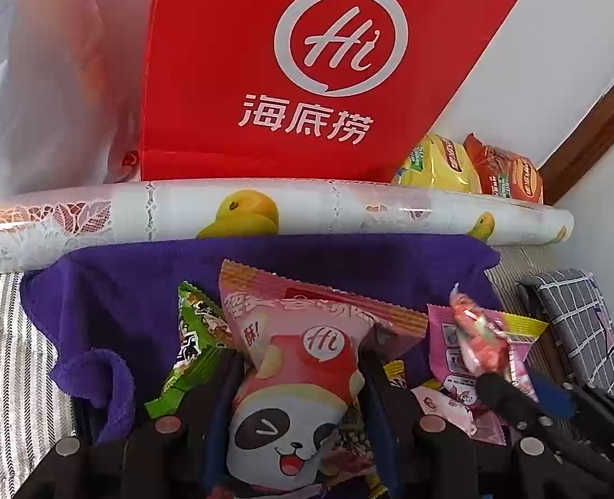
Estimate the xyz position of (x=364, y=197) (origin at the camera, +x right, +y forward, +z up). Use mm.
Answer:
(41, 245, 38)

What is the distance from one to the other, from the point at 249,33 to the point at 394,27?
0.285 ft

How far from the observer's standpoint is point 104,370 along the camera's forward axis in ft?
0.459

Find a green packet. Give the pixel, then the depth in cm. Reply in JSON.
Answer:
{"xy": [193, 331], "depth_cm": 15.4}

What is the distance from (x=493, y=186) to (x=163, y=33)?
0.427 m

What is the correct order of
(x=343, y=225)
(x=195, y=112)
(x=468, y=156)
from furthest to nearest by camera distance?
(x=468, y=156) > (x=343, y=225) > (x=195, y=112)

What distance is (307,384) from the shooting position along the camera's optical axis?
8.9 cm

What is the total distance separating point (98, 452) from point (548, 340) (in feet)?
1.373

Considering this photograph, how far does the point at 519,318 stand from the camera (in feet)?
0.710

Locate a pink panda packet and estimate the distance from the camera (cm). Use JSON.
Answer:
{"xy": [288, 387], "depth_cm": 8.7}

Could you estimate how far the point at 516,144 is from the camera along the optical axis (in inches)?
19.18

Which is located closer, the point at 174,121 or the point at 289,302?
the point at 289,302

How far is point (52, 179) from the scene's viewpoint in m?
0.172

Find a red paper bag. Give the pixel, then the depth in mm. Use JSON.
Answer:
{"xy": [305, 51], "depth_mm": 180}

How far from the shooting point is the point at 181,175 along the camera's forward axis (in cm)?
23.4

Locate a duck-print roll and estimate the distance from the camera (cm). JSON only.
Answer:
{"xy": [249, 212], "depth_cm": 20.7}

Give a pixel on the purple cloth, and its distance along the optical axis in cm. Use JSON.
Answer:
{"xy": [125, 297], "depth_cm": 18.2}

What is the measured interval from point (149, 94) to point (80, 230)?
0.090 m

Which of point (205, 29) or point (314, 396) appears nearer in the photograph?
point (314, 396)

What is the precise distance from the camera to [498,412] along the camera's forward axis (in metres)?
0.145

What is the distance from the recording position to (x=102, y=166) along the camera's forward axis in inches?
8.51

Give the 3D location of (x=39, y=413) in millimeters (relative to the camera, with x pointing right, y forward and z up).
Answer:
(-153, 135, -91)
